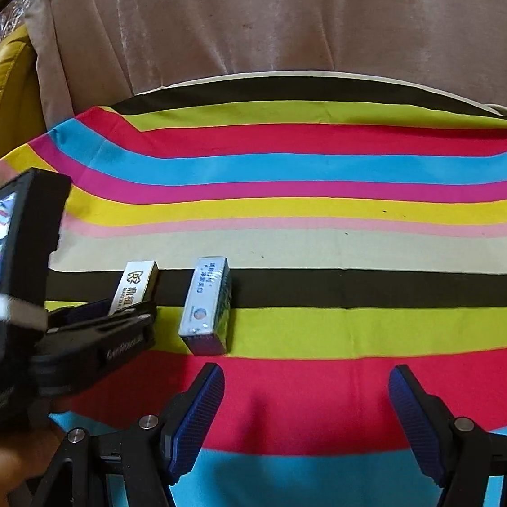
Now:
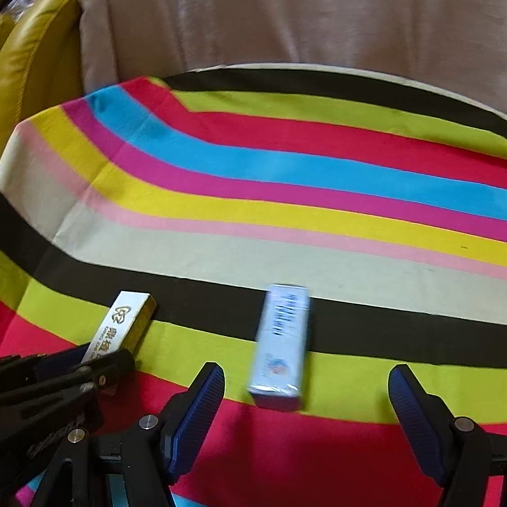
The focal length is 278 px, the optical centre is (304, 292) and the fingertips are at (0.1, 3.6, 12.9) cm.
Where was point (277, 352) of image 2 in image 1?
[199, 304]
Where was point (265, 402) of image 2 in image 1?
[194, 344]
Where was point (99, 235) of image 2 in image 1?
[73, 248]
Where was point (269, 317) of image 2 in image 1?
[195, 280]
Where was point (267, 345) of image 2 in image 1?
[192, 300]
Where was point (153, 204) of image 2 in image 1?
[115, 216]
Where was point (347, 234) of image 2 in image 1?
[272, 215]
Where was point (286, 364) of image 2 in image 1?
[205, 311]
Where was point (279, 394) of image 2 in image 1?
[199, 333]
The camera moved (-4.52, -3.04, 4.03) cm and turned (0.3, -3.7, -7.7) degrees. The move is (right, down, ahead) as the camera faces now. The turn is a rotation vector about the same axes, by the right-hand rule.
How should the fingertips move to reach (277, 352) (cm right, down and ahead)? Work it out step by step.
In image 1: (199, 304)
Lens distortion: small
Without the rotation = (199, 304) rotated by (-0.3, 3.7, 7.7) degrees = (218, 292)
Parallax in y = 292 − 352 = -60 px
Pixels from centre = 292 − 292 = 0 px
Depth = (focal length × move down − pixels from centre × move ahead) / parallax = (278 × (-3.04) − 0 × 4.03) / (-60) = (-845.12 − 0) / (-60) = -845.12 / (-60) = 14.1 cm
Right of the camera = (x − centre x) × depth / focal length = (277 − 304) × 14.1 / 278 = -1.4 cm
Down from the camera = (y − centre y) × depth / focal length = (352 − 292) × 14.1 / 278 = 3.0 cm
From the fingertips = (right, down, depth) − fingertips = (-1.4, 3.0, 14.1) − (0.1, 3.6, 12.9) = (-1.5, -0.6, 1.2) cm
Between the fingers? maybe
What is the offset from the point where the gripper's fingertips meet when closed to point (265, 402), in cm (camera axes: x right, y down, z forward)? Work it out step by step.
In image 1: (194, 344)
Lens distortion: small
Without the rotation = (194, 344) rotated by (-0.3, 3.7, 7.7) degrees = (208, 331)
Parallax in y = 331 − 402 = -71 px
Pixels from centre = 331 − 292 = 39 px
Depth = (focal length × move down − pixels from centre × move ahead) / parallax = (278 × (-3.04) − 39 × 4.03) / (-71) = (-845.12 − 157.17) / (-71) = -1002.29 / (-71) = 14.1 cm
Right of the camera ≈ -2.1 cm
Down from the camera ≈ 6.0 cm
From the fingertips = (right, down, depth) − fingertips = (-2.1, 6.0, 14.1) − (0.1, 3.6, 12.9) = (-2.2, 2.4, 1.2) cm
Between the fingers? no
